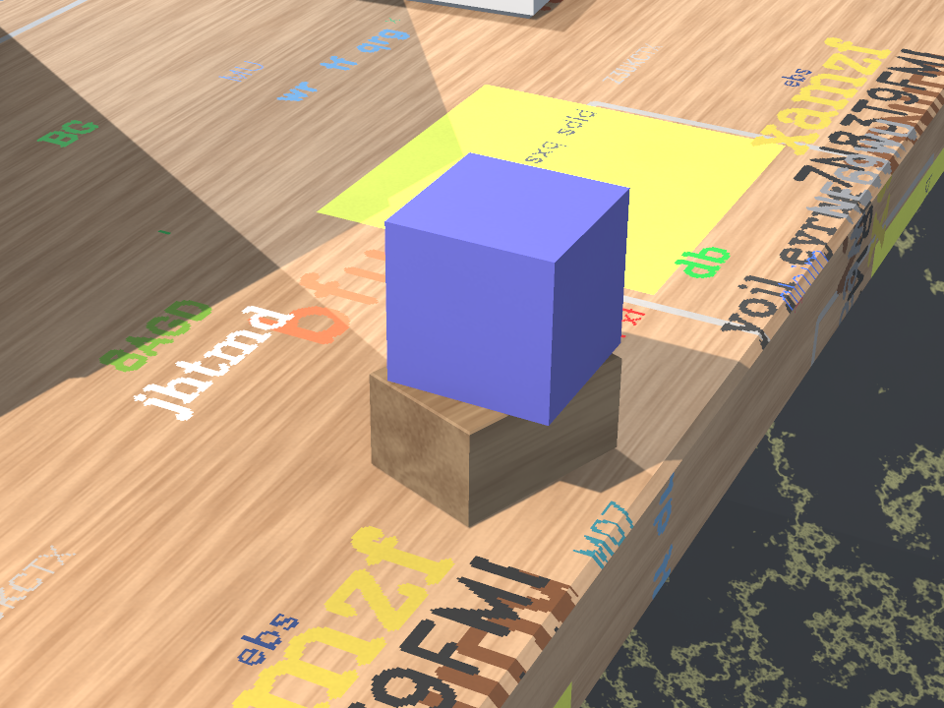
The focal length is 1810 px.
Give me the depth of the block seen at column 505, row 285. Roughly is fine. It's roughly 30cm from the lens.
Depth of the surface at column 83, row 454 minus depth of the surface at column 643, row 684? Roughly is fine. Roughly -60cm.
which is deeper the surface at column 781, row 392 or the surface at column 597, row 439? It would be the surface at column 781, row 392.
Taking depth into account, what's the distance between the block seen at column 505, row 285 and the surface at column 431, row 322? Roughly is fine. Roughly 2cm.
